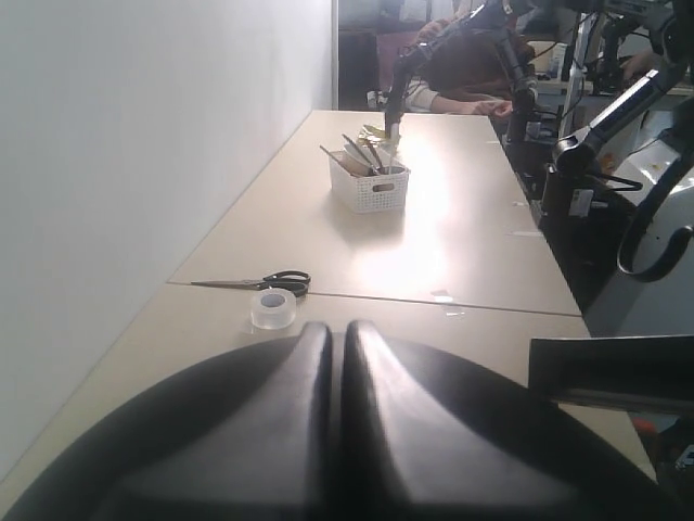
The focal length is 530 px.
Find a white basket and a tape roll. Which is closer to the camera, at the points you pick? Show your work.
White basket: pixel (380, 192), depth ≈ 104.5 cm
Tape roll: pixel (273, 306), depth ≈ 77.4 cm
Depths: 77.4 < 104.5
Closer to the camera: tape roll
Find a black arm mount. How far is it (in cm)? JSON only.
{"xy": [575, 154], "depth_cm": 90.3}
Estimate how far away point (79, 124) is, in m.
0.598
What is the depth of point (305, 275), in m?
0.847
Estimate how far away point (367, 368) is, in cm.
9.2
